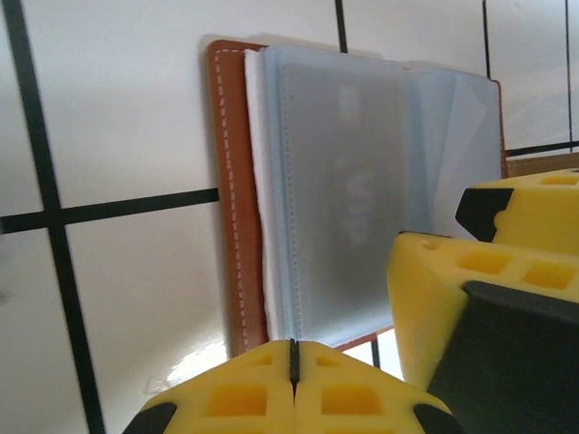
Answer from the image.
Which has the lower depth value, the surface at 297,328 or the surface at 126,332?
the surface at 126,332

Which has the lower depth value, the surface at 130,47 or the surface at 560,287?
the surface at 560,287

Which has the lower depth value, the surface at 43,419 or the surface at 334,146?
the surface at 43,419

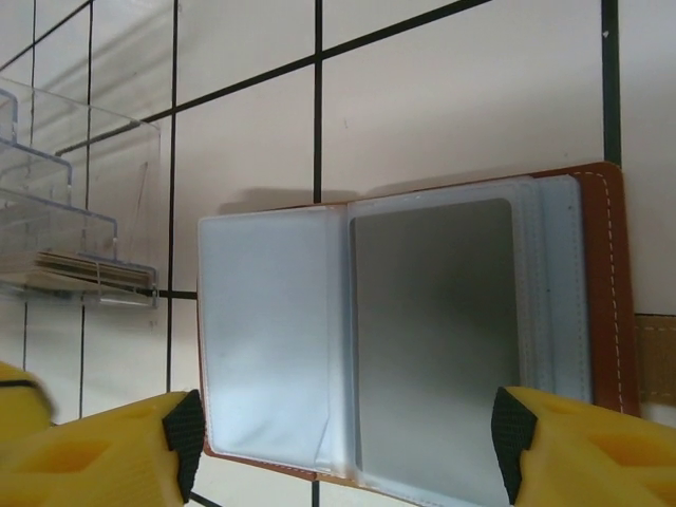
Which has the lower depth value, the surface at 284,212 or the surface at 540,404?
the surface at 540,404

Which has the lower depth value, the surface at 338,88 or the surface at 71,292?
the surface at 338,88

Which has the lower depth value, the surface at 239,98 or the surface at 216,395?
the surface at 216,395

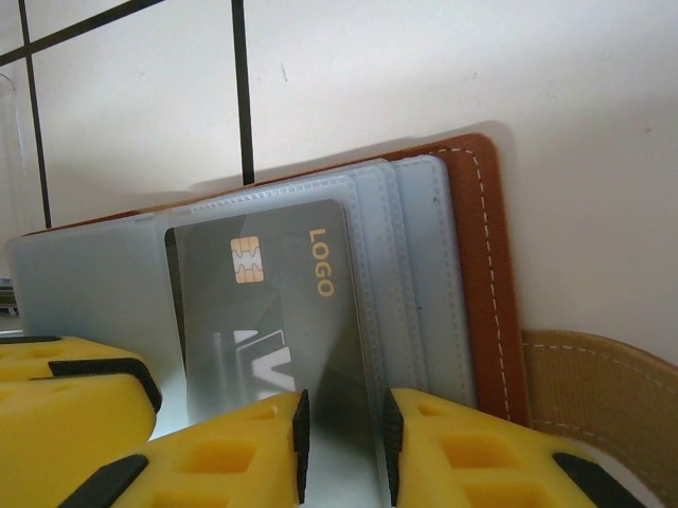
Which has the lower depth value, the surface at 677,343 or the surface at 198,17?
the surface at 677,343

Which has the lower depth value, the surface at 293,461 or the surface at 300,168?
the surface at 293,461

